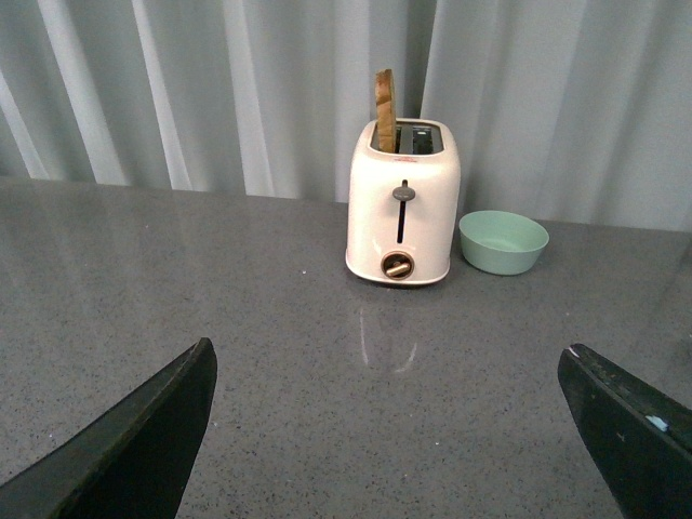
How much more must the gripper move forward for its fingers to be level with the cream toaster @ (402,201)? Tell me briefly.
Answer:
Roughly 36.2 centimeters ahead of the tips.
Is the cream toaster @ (402,201) leftwards compared to the claw? Answer yes or no.
Answer:
no
